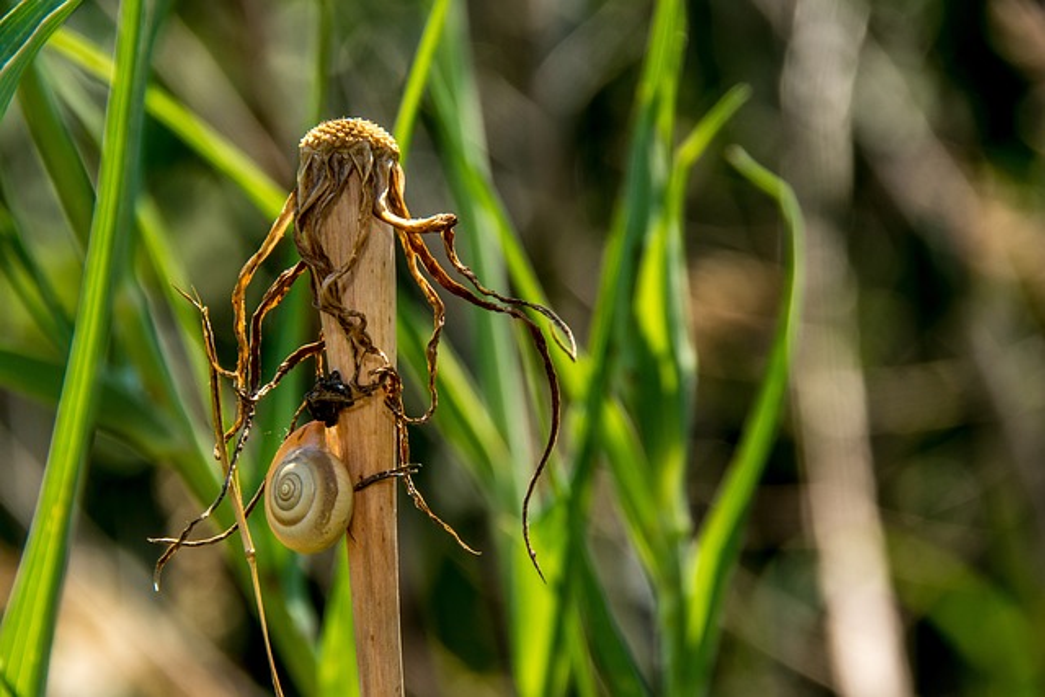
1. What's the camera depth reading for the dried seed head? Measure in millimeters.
242 millimetres
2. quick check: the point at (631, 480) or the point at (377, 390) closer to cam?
the point at (377, 390)
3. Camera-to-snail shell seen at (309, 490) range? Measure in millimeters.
234 millimetres
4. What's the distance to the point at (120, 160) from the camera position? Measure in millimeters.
261 millimetres
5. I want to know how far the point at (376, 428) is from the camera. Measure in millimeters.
242 millimetres
